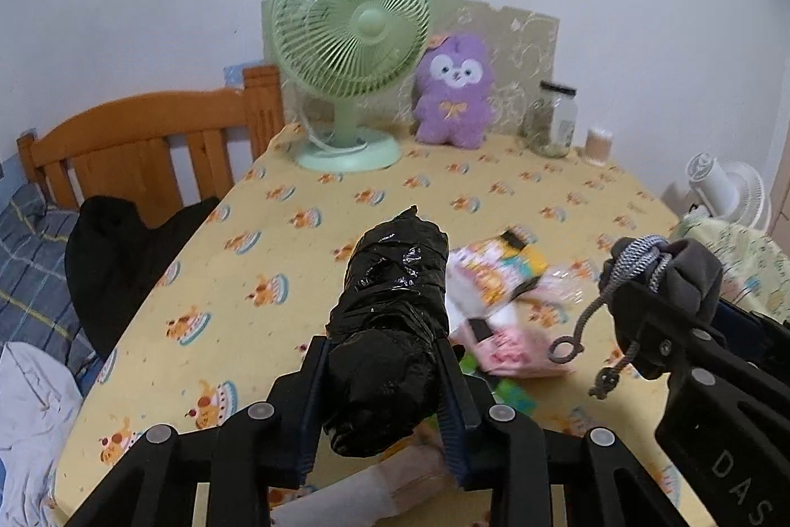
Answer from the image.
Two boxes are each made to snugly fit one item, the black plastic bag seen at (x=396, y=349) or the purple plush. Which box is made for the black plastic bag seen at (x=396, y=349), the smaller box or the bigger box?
the smaller box
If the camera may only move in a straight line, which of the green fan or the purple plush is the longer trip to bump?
the purple plush
